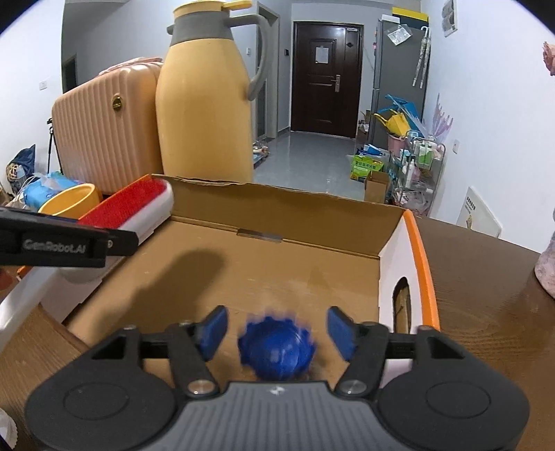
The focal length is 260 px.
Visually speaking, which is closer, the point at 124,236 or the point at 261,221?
the point at 124,236

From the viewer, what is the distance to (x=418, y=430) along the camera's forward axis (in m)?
0.04

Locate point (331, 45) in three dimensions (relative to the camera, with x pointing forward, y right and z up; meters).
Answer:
(3.158, 0.865, 3.353)

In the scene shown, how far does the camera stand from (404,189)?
1.70 metres

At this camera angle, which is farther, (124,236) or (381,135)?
(381,135)

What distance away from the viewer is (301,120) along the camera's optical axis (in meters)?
4.13

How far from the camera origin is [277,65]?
3167mm

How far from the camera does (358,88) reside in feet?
11.37

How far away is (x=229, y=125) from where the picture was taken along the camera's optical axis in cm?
30.7

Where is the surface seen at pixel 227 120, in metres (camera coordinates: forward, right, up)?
(0.302, -0.066, 0.169)

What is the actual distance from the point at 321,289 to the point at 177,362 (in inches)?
7.62

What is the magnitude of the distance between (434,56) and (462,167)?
4.742 ft

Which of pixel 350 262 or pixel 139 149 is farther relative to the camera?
pixel 139 149

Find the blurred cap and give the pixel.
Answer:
(278, 351)

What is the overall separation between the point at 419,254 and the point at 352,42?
451.5cm

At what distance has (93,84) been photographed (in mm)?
270

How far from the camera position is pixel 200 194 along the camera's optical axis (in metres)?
0.31

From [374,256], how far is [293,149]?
3462mm
